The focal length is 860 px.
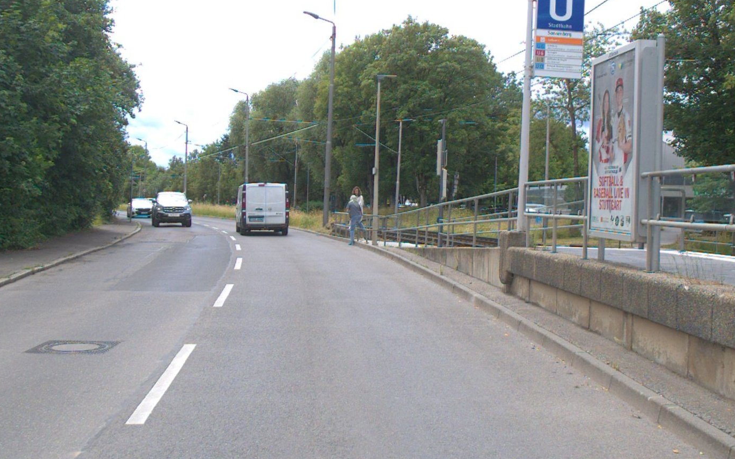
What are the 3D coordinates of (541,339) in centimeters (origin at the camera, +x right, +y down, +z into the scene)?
(187, 112, 930)

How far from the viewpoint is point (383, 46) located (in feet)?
225

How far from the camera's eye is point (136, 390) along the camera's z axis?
6.91 meters

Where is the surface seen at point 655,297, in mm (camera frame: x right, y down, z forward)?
(2460, 551, 7393)

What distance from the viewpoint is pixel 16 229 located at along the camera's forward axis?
66.7 ft

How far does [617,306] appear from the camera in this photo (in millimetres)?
8245

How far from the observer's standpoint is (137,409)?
247 inches

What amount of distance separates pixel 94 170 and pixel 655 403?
23.2 meters

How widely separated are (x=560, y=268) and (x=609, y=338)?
4.85ft

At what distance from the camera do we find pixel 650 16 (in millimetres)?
37270

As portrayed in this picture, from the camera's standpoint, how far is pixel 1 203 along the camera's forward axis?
18804 millimetres

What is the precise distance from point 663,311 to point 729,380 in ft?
3.37

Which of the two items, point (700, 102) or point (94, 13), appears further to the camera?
point (700, 102)

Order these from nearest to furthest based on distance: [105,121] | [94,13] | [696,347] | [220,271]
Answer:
[696,347]
[220,271]
[105,121]
[94,13]

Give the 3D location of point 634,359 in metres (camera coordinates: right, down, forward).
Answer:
(2.37, 1.10, 7.71)

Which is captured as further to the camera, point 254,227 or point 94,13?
point 254,227

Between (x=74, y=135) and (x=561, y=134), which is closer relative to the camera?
(x=74, y=135)

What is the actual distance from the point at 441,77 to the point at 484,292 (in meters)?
62.1

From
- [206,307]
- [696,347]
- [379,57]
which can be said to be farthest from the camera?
[379,57]

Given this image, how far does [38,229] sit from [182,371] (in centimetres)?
1577

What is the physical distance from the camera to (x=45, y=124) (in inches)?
797

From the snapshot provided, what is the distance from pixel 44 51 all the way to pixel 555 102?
106 ft

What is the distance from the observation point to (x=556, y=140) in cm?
4936
